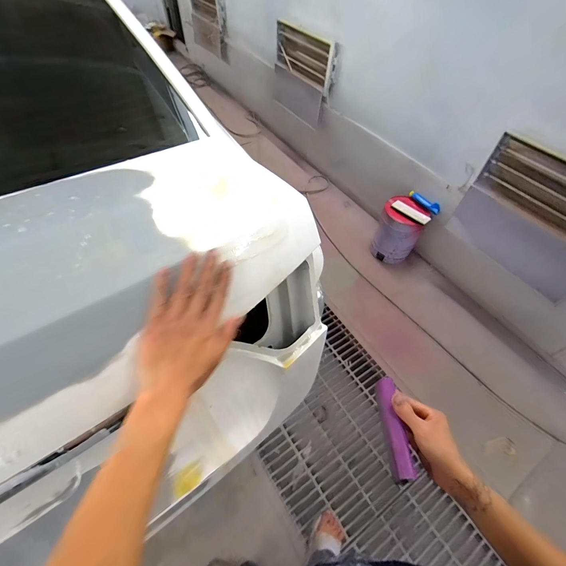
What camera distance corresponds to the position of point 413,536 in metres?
1.190

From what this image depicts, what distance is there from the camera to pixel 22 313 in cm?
32.5

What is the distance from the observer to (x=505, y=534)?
371 millimetres

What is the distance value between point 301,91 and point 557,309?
6.359ft

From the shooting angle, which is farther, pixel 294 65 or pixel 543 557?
pixel 294 65

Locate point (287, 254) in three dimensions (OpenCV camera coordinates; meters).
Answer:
(0.007, -0.045, 0.469)

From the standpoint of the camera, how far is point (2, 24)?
3.435 ft

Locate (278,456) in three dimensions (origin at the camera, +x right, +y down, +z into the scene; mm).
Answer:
(-19, 772, 1335)

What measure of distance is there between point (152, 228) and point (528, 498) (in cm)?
169.4

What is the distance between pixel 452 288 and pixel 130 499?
71.32 inches

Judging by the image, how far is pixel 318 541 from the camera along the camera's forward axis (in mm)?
1033

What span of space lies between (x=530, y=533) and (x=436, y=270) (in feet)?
5.113

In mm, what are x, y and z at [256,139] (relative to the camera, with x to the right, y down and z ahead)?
(-201, -1108, 2302)

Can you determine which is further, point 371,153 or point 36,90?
point 371,153

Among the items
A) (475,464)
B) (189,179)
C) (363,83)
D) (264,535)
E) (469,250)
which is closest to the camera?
(189,179)

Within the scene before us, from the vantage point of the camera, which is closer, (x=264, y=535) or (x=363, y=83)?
(x=264, y=535)

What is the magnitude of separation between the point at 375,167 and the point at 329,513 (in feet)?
5.948

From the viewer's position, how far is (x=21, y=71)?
3.706 ft

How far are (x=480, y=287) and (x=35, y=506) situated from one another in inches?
72.86

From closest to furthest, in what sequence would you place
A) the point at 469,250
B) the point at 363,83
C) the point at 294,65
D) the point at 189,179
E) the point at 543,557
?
the point at 543,557 → the point at 189,179 → the point at 469,250 → the point at 363,83 → the point at 294,65

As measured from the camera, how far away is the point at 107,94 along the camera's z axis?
3.998 ft

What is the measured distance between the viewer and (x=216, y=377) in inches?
20.06

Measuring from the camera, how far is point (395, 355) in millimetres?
1519
